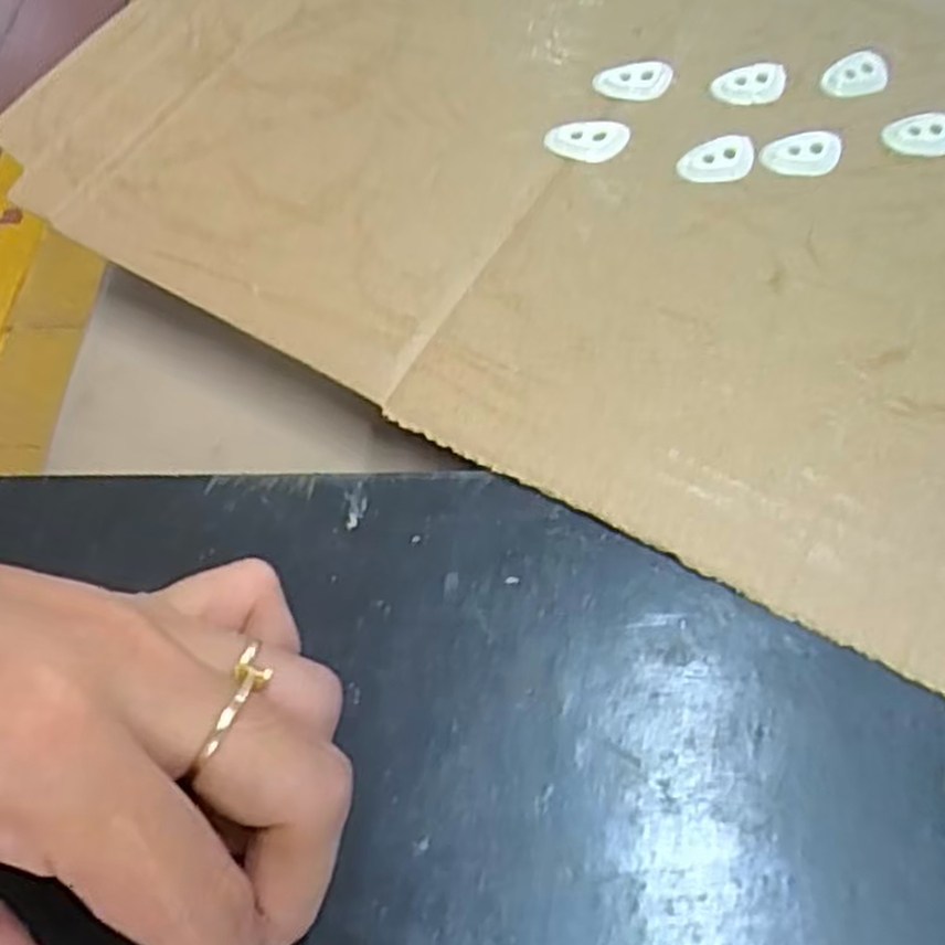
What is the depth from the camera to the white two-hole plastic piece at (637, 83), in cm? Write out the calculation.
Opposite edges: (591, 86), (673, 76)
Actual size across the view ≈ 2.7 cm
Size in the image = √((673 - 591)² + (86 - 76)²) = 83 px
Focal length ≈ 870 px
Distance = focal length · actual size / size in the image = 870 · 2.7 / 83 = 28.3 cm
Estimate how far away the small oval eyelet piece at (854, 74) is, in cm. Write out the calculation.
Opposite edges: (820, 83), (888, 68)
Actual size across the view ≈ 2.3 cm
Size in the image = √((888 - 820)² + (83 - 68)²) = 70 px
Distance = focal length · actual size / size in the image = 870 · 2.3 / 70 = 28.6 cm
